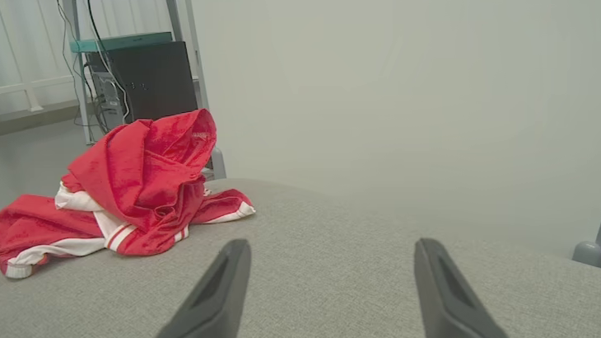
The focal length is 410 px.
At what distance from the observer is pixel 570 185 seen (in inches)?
24.59

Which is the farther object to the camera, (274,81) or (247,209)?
(274,81)

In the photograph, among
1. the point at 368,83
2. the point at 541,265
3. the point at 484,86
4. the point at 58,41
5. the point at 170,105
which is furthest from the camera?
the point at 58,41

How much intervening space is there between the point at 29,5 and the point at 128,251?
2593 millimetres

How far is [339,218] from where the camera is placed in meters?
0.499

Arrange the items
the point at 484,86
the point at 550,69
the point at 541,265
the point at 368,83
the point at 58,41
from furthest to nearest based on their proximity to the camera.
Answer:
the point at 58,41 → the point at 368,83 → the point at 484,86 → the point at 550,69 → the point at 541,265

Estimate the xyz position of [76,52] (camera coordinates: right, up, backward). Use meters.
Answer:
(-1.070, 0.554, -2.071)

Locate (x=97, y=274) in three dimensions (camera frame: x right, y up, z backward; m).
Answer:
(-0.205, -0.106, -0.412)

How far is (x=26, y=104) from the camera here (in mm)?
2551

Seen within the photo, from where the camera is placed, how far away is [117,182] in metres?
0.466

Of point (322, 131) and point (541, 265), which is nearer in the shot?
point (541, 265)

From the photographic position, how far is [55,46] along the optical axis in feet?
8.420

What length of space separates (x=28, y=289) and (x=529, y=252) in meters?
0.508

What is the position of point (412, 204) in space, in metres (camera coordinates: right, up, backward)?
(0.236, -0.075, -0.837)

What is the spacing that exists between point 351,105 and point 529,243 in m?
0.439

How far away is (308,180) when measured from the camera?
3.360 feet

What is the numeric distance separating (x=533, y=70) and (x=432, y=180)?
0.264 m

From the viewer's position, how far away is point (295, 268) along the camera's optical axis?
0.385 metres

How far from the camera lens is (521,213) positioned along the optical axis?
69.1cm

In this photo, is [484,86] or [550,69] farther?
[484,86]

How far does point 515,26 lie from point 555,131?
0.173 m

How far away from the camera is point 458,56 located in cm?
69.5

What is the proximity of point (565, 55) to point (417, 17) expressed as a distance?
24.9 centimetres
